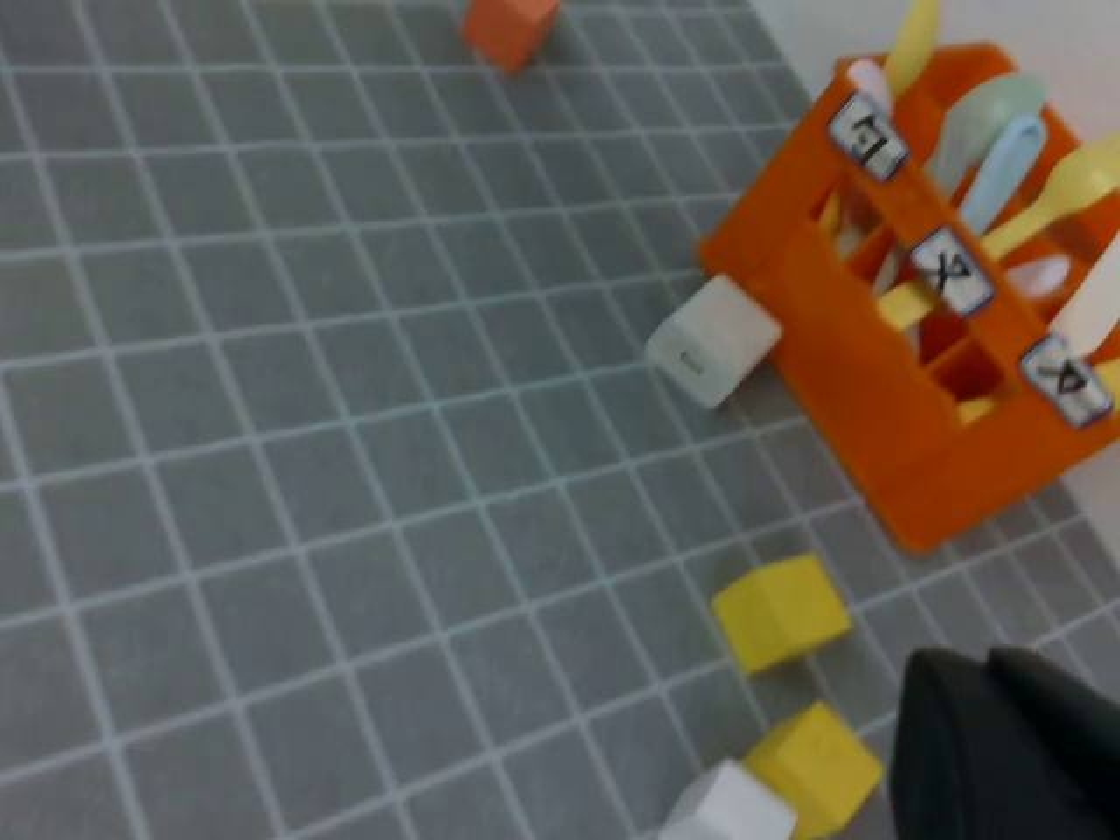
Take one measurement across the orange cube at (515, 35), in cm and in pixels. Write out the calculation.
Physical size ≈ 4.4 cm
Endpoints: (462, 35), (545, 35)
Size in the image = 545 - 462 = 83 px
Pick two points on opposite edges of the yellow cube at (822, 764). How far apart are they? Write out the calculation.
Physical size ≈ 3.8 cm
Endpoints: (785, 799), (855, 735)
Size in the image = √((855 - 785)² + (799 - 735)²) = 95 px
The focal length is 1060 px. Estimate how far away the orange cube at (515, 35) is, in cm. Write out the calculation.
Depth = focal length · physical size / size in the image = 1060 · 4.4 / 83 = 56.2 cm
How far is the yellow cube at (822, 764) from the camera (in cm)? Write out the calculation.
Depth = focal length · physical size / size in the image = 1060 · 3.8 / 95 = 42.4 cm
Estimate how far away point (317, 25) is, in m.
0.530
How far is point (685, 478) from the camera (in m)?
0.490
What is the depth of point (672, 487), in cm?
48.4
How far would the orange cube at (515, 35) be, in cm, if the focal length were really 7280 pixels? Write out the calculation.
Depth = focal length · physical size / size in the image = 7280 · 4.4 / 83 = 385.9 cm
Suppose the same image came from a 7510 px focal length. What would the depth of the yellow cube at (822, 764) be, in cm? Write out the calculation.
Depth = focal length · physical size / size in the image = 7510 · 3.8 / 95 = 300.4 cm
